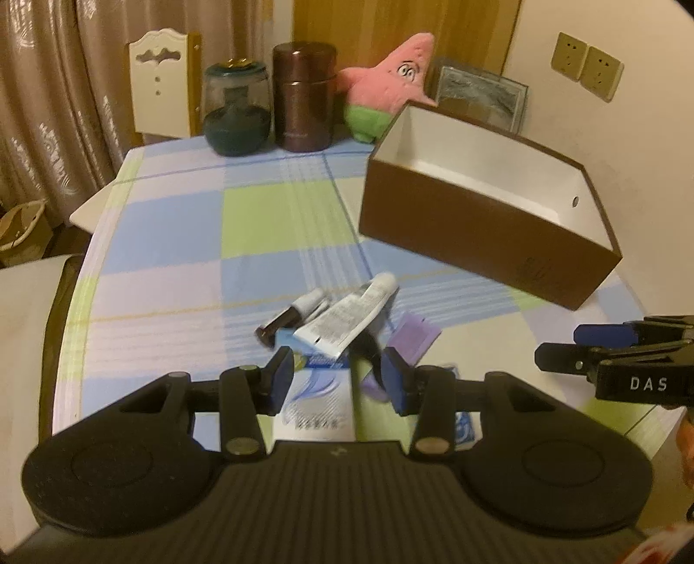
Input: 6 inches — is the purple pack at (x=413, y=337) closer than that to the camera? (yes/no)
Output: No.
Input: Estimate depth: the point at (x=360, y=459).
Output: 2.3 inches.
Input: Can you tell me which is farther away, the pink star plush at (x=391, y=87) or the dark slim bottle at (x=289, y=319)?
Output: The pink star plush.
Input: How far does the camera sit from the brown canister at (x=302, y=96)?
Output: 18.7 inches.
